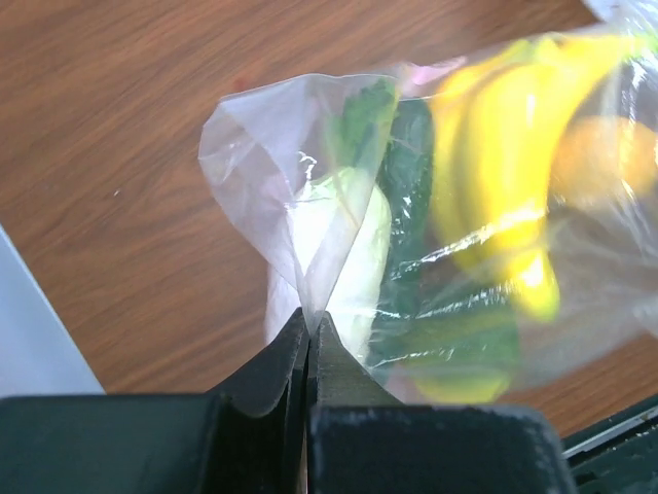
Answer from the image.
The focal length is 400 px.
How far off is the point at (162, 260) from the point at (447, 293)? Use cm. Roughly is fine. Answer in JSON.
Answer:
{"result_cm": 24}
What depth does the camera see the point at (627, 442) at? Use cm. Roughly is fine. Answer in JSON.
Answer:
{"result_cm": 37}
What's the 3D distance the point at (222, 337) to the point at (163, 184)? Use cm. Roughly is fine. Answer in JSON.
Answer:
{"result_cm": 14}
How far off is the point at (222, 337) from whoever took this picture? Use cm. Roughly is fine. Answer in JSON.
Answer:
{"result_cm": 35}
